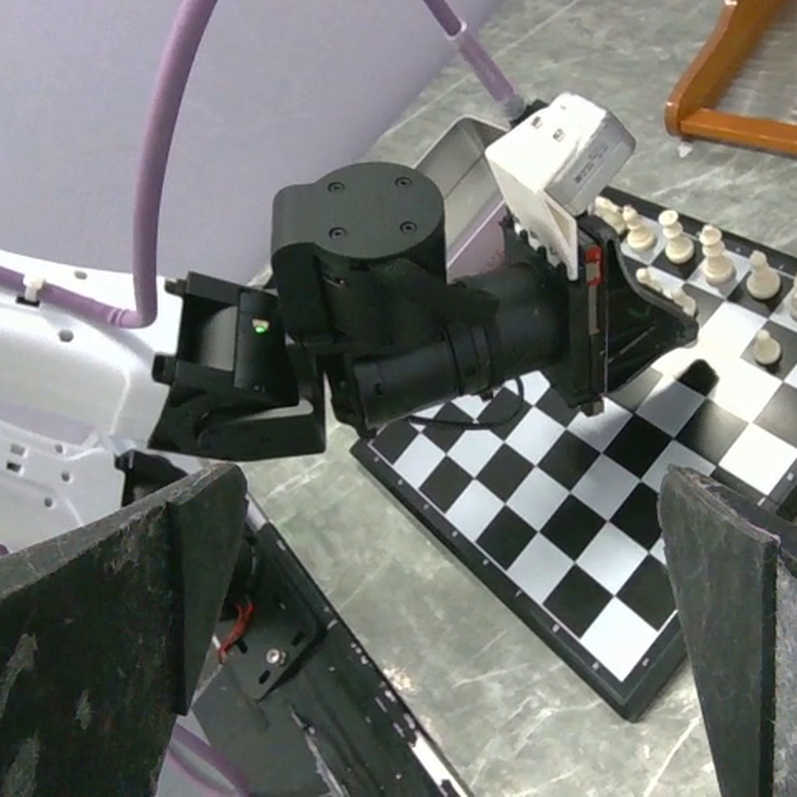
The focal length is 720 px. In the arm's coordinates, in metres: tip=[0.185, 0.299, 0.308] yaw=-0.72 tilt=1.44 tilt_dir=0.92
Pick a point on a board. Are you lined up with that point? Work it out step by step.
Board: at (530, 490)
Going straight down, the gripper lands at: (716, 701)
Offset right in the picture ≈ -0.092 m
Offset up in the picture ≈ 0.131 m
Picture right, in the arm's axes = (cos(yaw), sin(yaw)) = (cos(-0.72), sin(-0.72)) = (0.752, -0.659)
Picture up, in the arm's axes = (-sin(yaw), cos(yaw)) = (0.659, 0.752)
Move = offset right * picture right + offset up * picture up = -0.092 * (0.752, -0.659) + 0.131 * (0.659, 0.752) = (0.017, 0.159) m
Target = tip + move = (0.185, 0.299) + (0.017, 0.159) = (0.202, 0.458) m
Distance to move = sqrt(0.017^2 + 0.159^2) = 0.160 m
Lined up (within 0.02 m)? 0.160 >= 0.02, so no
